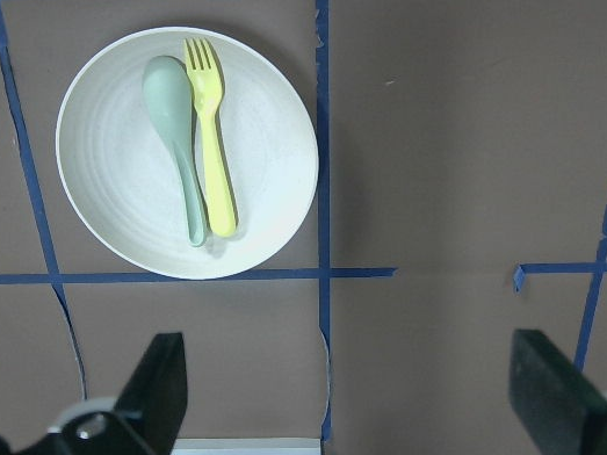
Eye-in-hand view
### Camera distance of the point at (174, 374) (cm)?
about 13.5 cm

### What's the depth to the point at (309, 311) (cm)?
about 49.4 cm

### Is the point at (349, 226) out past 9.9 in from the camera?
yes

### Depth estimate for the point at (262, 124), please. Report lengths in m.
about 0.426 m

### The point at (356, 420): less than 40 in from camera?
yes

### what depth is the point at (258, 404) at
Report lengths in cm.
about 53.9 cm

